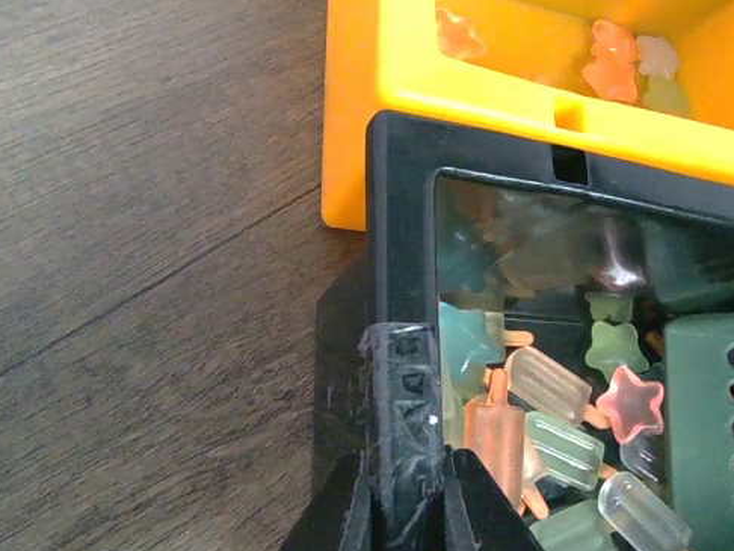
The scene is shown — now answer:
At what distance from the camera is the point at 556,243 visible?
118mm

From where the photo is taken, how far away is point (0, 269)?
14.1 cm

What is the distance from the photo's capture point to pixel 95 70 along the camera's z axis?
0.529ft

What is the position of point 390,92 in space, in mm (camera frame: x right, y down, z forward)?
(4, -28, 92)

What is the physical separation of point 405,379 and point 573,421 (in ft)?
0.345

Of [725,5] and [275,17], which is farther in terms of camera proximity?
[725,5]

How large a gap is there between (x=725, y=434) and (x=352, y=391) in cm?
11.9

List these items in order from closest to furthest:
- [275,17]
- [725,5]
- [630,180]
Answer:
[630,180] < [275,17] < [725,5]

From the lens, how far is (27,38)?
0.158 metres

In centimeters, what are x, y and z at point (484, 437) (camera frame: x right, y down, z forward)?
(2.9, 4.0, 14.5)

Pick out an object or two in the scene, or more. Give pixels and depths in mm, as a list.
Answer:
- wooden worktop [98,206]: 151 mm
- adjoining orange bin [370,40]: 103 mm
- black bin [402,192]: 88 mm

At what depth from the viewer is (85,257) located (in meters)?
0.147

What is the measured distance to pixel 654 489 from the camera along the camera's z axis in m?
0.167

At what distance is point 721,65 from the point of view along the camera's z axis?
0.207m

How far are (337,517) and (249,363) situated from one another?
86 mm

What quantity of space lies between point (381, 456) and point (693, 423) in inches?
5.04

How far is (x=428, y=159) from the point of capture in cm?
9.0

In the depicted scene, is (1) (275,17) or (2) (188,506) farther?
(1) (275,17)
